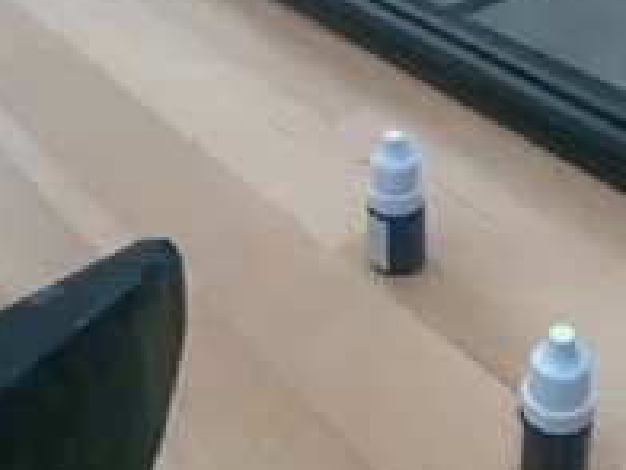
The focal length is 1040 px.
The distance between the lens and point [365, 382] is 0.30m.
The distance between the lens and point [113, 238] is 0.36m.
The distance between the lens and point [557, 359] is 0.24m.
